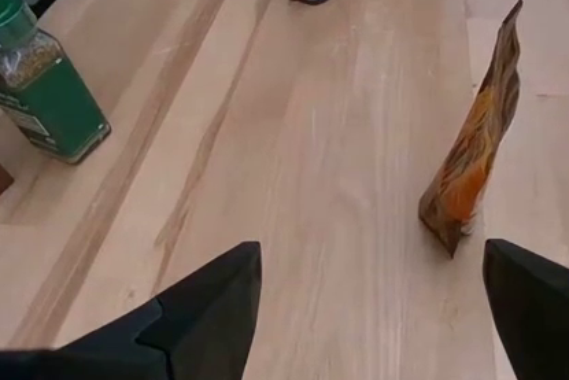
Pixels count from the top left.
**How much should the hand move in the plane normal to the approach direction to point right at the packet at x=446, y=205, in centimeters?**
Move the gripper 5.1 cm right and 3.6 cm down.

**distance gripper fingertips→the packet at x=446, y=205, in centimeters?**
It's 13.4 cm.

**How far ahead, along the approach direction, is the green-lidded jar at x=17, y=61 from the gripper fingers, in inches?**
6.6 in along the approach axis.

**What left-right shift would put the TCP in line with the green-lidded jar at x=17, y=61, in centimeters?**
Just about 19.2 cm left.

